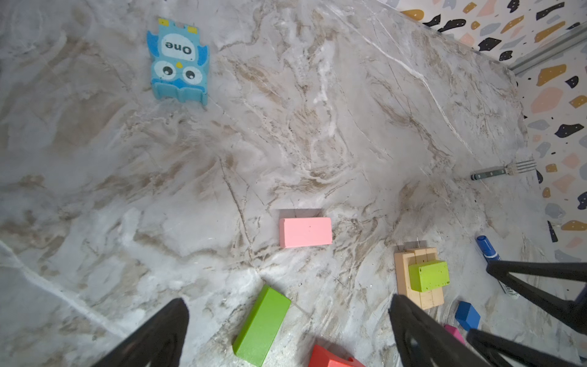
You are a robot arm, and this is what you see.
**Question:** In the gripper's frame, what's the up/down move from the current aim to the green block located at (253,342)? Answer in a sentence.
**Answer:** To bring the jaws onto the green block located at (253,342) vertically in the wrist view, the gripper should travel 11.3 cm down.

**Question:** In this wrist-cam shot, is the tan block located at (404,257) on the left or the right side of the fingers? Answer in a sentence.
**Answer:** The lateral correction needed for the tan block located at (404,257) is to the right.

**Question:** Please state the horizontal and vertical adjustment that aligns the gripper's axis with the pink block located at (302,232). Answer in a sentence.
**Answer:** In the gripper's frame, pointing the fingers straight at the pink block located at (302,232) calls for a shift of 1.6 cm to the right and 5.1 cm down.

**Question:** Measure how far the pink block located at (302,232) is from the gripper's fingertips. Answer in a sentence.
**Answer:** From the end effector fingertips to the pink block located at (302,232) it is 13.5 cm.

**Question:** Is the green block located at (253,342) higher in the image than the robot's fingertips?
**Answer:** No.

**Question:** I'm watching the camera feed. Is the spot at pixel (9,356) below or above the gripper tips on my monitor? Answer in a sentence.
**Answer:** In the photo, the spot at pixel (9,356) is below the gripper tips.

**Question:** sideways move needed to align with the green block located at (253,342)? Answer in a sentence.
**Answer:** The horizontal offset in the image from the tool tip to the green block located at (253,342) is 3.2 cm to the left.

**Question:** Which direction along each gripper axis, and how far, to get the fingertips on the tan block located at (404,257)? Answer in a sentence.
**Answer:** In the end effector's own frame, reaching the tan block located at (404,257) takes a move of 16.0 cm to the right, 11.4 cm down and 15.3 cm forward.

